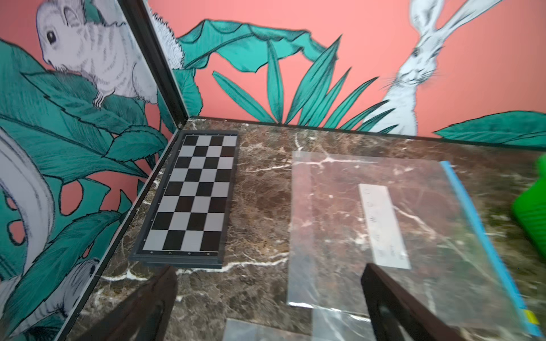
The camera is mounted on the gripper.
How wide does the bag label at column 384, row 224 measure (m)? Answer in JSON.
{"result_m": 0.058}
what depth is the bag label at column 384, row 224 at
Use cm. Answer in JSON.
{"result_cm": 33.2}
